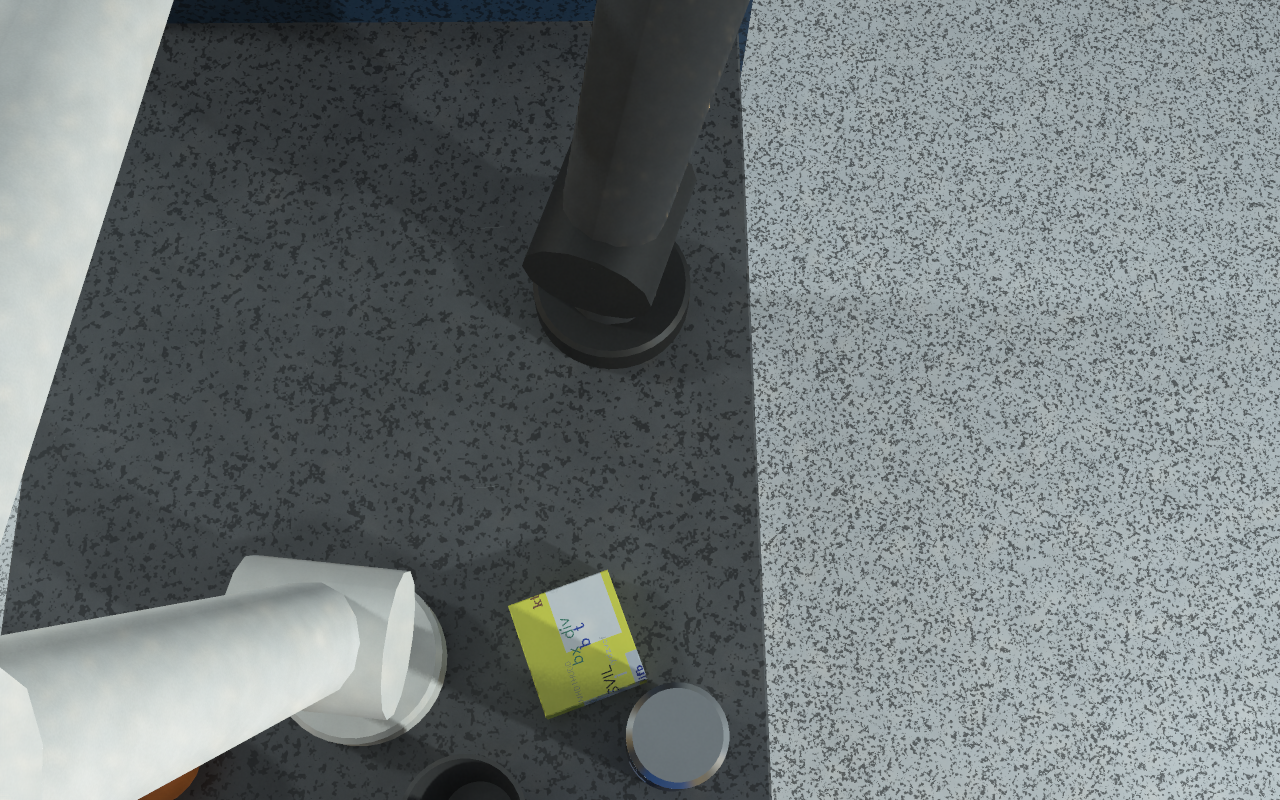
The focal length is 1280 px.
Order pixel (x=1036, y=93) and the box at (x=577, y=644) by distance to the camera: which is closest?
The box at (x=577, y=644)
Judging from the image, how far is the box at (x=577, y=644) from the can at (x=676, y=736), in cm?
Around 14 centimeters
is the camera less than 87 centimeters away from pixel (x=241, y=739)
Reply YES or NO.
YES
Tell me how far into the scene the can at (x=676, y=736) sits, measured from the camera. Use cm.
Around 81 centimeters
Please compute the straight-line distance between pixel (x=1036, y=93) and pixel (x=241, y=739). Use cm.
Around 159 centimeters
